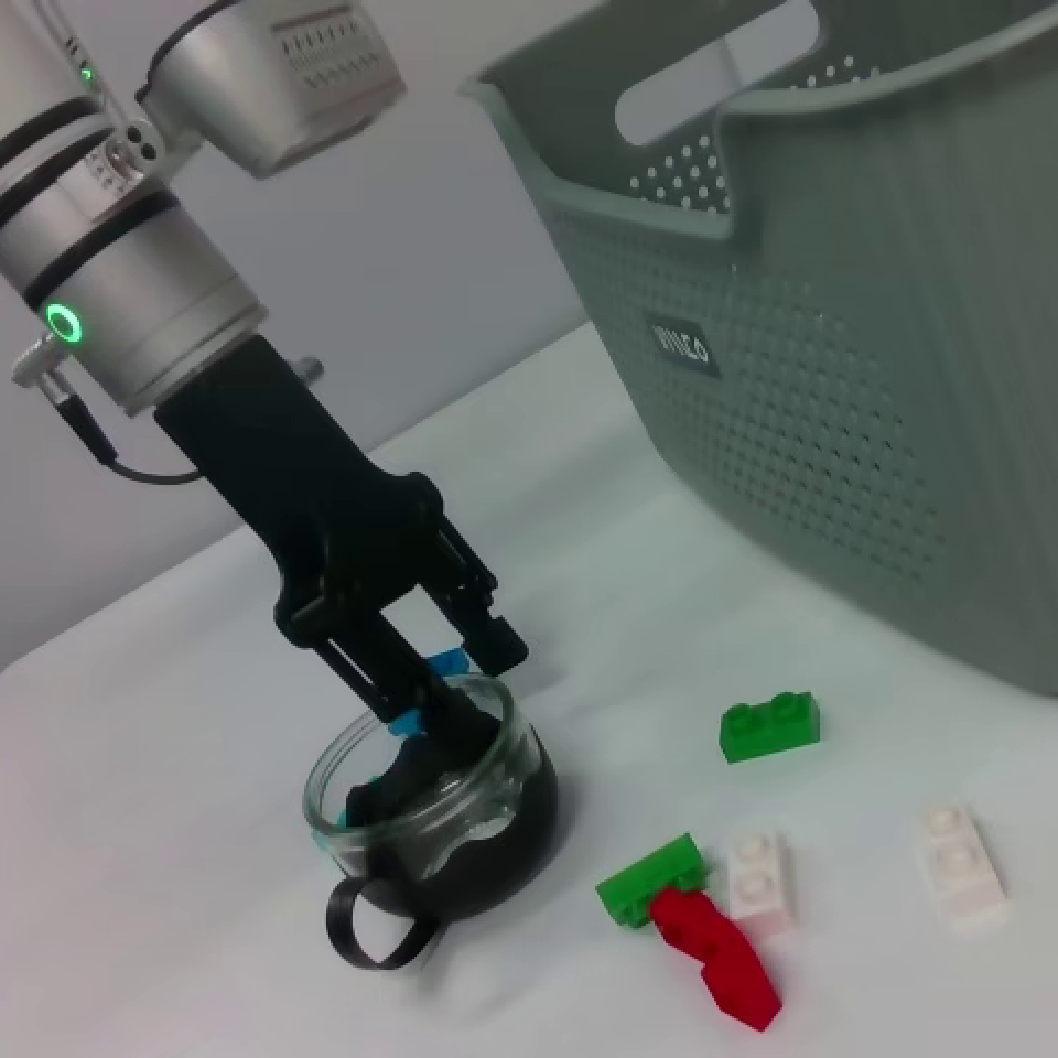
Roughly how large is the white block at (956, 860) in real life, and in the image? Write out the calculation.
Real size ~ 3.5 cm
Endpoints: (936, 807), (981, 927)
Size in pixels = sqrt((981 - 936)**2 + (927 - 807)**2) = 128 px
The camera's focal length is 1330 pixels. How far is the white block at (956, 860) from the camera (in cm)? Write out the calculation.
Distance = focal length * real size / size in pixels = 1330 * 3.5 / 128 = 36.4 cm
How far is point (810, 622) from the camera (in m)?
0.486
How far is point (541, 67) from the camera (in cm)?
58.8
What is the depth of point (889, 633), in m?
0.460
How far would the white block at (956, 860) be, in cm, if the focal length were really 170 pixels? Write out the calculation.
Distance = focal length * real size / size in pixels = 170 * 3.5 / 128 = 4.6 cm
